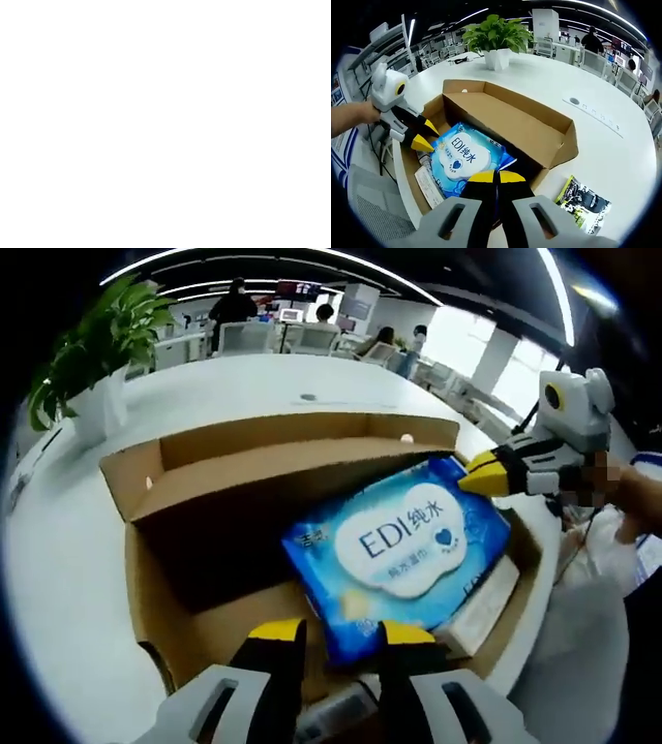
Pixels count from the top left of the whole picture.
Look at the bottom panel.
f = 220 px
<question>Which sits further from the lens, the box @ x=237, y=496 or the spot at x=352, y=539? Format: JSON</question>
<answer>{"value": "spot at x=352, y=539"}</answer>
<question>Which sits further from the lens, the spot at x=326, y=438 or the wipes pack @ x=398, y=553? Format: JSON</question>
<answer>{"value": "spot at x=326, y=438"}</answer>
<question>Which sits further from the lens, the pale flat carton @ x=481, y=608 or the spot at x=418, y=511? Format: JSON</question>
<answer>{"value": "spot at x=418, y=511"}</answer>
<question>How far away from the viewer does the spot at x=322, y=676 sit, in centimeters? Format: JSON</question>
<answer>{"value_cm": 12.8}</answer>
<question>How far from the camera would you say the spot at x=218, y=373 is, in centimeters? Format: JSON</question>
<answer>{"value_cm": 46.1}</answer>
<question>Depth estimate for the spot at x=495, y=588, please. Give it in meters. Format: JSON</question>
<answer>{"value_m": 0.139}</answer>
